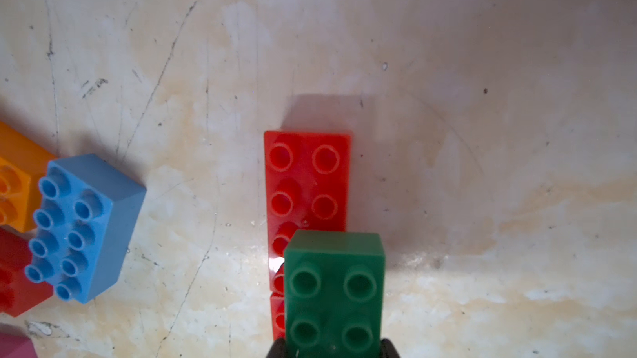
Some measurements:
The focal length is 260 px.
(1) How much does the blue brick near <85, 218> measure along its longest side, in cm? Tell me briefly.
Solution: Along its longest axis, the blue brick near <85, 218> measures 6.7 centimeters.
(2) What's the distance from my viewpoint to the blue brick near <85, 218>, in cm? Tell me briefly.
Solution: The blue brick near <85, 218> has a depth from the camera of 11.5 centimeters.
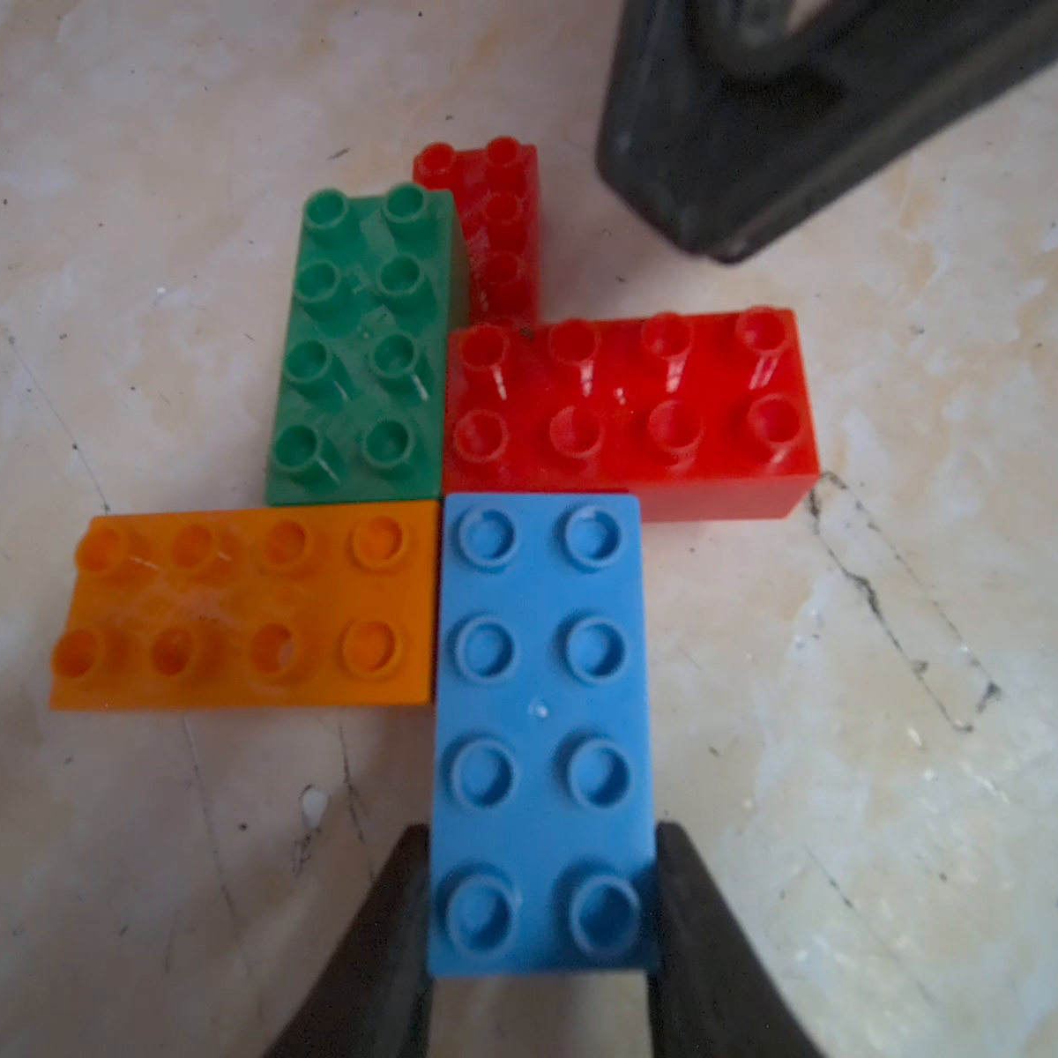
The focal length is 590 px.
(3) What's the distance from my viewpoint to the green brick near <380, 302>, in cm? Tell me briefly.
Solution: The green brick near <380, 302> has a depth from the camera of 11.1 centimeters.
